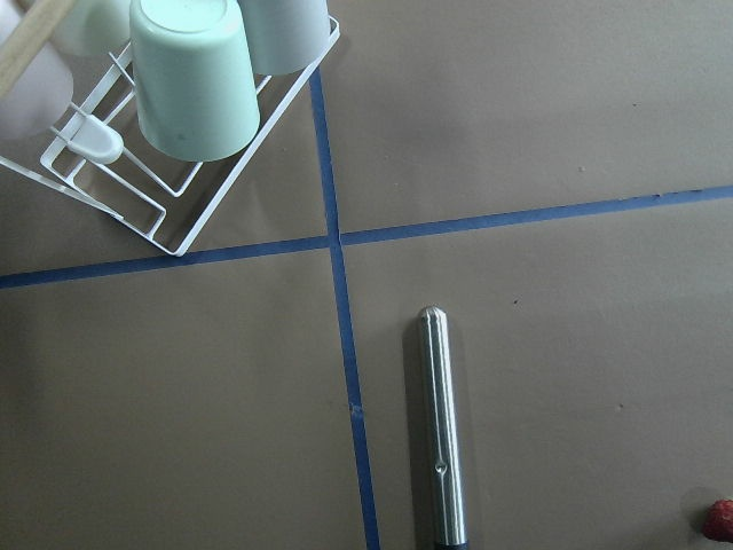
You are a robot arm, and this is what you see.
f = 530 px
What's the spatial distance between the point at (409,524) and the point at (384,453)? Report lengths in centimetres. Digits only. 5.6
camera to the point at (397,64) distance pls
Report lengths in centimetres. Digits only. 43.5
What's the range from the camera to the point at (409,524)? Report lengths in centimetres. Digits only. 40.4
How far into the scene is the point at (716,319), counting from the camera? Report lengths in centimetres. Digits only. 42.3
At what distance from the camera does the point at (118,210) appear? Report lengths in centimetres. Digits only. 41.8
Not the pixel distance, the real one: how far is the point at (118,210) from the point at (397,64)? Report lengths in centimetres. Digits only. 25.2
